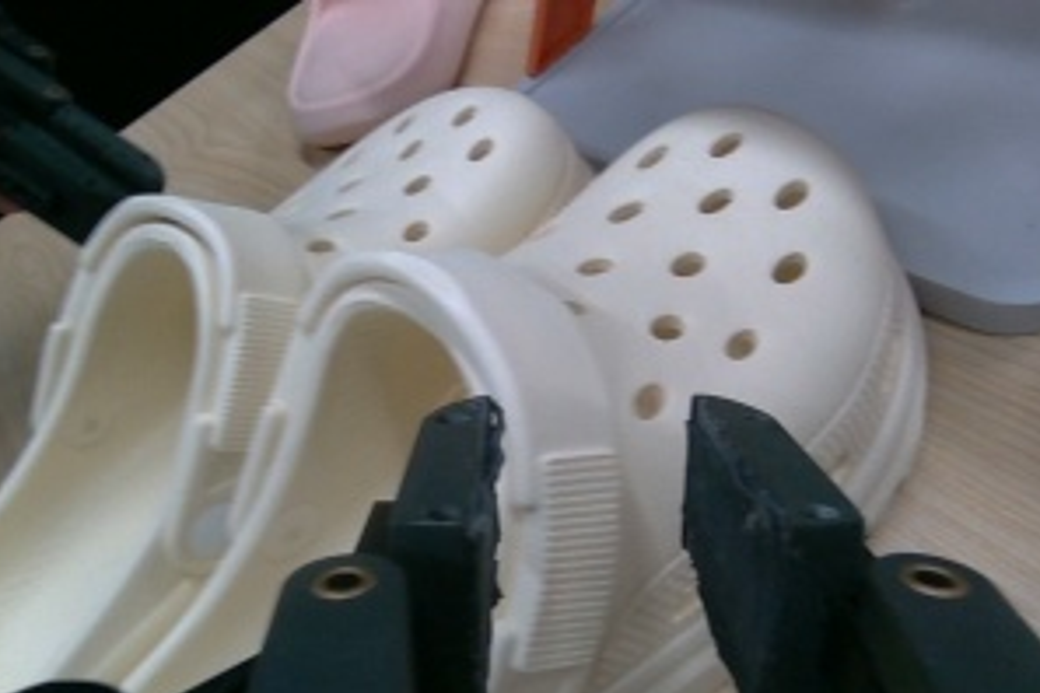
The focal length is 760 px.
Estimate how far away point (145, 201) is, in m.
0.195
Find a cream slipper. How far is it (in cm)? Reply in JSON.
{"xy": [103, 526], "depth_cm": 23.2}
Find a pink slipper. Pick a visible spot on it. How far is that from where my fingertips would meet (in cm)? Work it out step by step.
Where the fingertips would meet: at (590, 477), depth ≈ 11.2 cm
Pink slipper: at (379, 57), depth ≈ 35.9 cm
Forward = object depth - fingertip depth = 35.9 - 11.2 = 24.7 cm
Right of the fingertips ≈ -8.0 cm
Down from the fingertips ≈ -18.1 cm
Straight-line distance = √(forward² + right² + down²) = √(24.7² + (-8.0)² + (-18.1)²) = 31.6 cm
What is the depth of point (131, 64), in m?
0.531
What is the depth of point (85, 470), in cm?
23.4
